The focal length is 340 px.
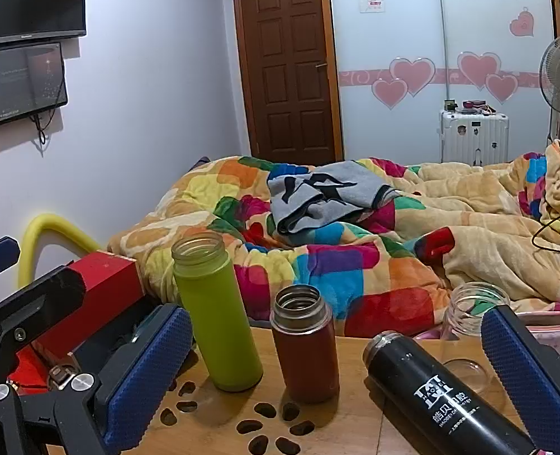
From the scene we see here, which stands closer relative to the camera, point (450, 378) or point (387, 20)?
point (450, 378)

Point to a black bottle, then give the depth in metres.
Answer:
(448, 406), 0.239 metres

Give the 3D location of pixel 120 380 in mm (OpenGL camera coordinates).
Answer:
(-44, -41, -79)

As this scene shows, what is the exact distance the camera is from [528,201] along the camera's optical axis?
78.1cm

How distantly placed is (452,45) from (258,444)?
221.7 cm

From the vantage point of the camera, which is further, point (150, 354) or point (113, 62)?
point (113, 62)

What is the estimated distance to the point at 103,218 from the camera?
5.227ft

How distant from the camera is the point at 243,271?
682 mm

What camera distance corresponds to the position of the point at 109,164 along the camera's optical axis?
1.63 meters

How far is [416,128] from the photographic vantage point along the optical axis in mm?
2027

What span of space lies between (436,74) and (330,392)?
2.08 meters

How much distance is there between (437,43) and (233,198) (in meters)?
1.62

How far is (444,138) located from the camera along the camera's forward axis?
159.1cm

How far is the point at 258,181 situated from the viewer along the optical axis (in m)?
1.22

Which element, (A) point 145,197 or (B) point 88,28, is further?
(A) point 145,197

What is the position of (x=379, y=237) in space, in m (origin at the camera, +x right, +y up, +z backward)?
(0.214, -0.022, -0.727)

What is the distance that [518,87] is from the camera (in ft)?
5.42

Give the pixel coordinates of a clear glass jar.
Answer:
(470, 328)

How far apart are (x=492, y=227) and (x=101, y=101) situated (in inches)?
69.33
